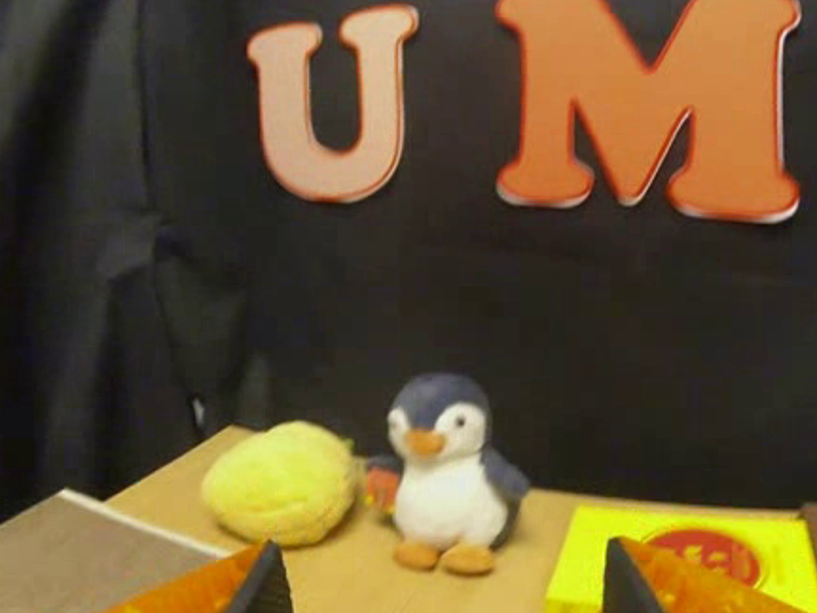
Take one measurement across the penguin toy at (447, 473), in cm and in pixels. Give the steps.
Physical size ≈ 11.7 cm
Edge pixels: (400, 474), (517, 472)
Apparent size = √((517 - 400)² + (474 - 472)²) = 117 px
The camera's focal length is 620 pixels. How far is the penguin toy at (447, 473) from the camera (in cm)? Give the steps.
Depth = focal length · physical size / apparent size = 620 · 11.7 / 117 = 62.0 cm
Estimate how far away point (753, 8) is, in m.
0.578
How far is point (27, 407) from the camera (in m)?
0.926
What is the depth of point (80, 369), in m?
0.991
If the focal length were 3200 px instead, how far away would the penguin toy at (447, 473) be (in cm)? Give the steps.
Depth = focal length · physical size / apparent size = 3200 · 11.7 / 117 = 320.0 cm
